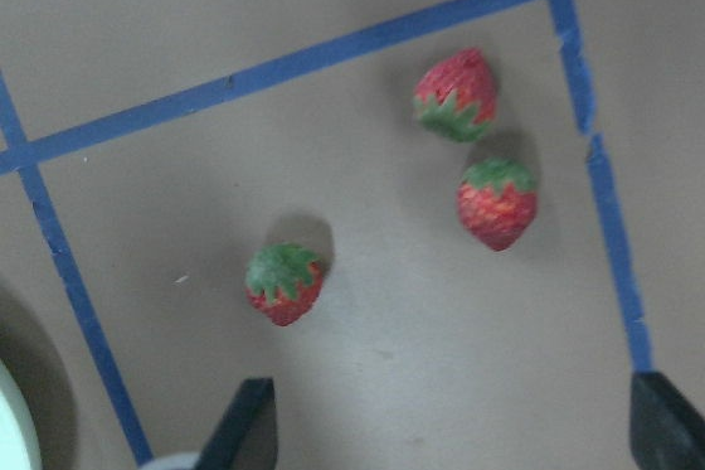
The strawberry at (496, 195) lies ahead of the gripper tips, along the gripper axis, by 6.2 cm.
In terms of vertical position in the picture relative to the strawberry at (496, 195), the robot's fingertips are further down.
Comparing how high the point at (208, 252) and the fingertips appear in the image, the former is higher.
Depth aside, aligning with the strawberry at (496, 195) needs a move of 2.1 cm right and 4.5 cm up.
